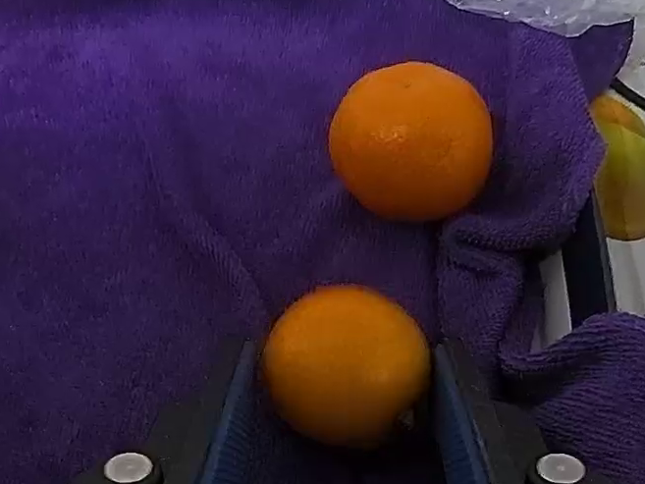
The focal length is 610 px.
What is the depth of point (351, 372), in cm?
10.5
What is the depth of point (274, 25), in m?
0.216
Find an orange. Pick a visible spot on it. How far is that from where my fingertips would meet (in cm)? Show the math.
Where the fingertips would meet: pixel (350, 366), depth ≈ 12.9 cm
Orange: pixel (345, 362), depth ≈ 10.6 cm
Forward = object depth - fingertip depth = 10.6 - 12.9 = -2.3 cm
Right of the fingertips ≈ -0.1 cm
Down from the fingertips ≈ -0.7 cm
Total distance = √(forward² + right² + down²) = √((-2.3)² + (-0.1)² + (-0.7)²) = 2.4 cm
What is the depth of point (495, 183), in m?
0.153
